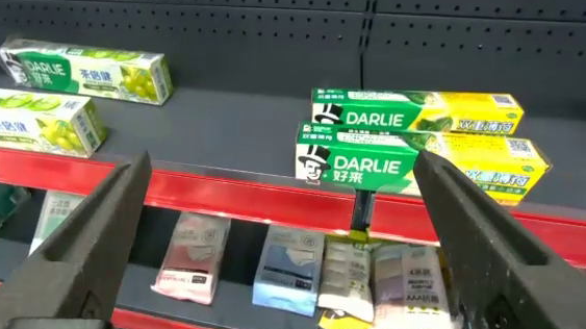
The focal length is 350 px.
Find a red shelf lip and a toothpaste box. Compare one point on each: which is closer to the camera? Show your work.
Red shelf lip: pixel (246, 200), depth ≈ 32.4 cm
Toothpaste box: pixel (356, 157), depth ≈ 27.6 cm
Comparison: 27.6 < 32.4
Closer: toothpaste box
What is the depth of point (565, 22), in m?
0.439
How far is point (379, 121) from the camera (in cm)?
32.3
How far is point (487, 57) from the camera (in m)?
0.478
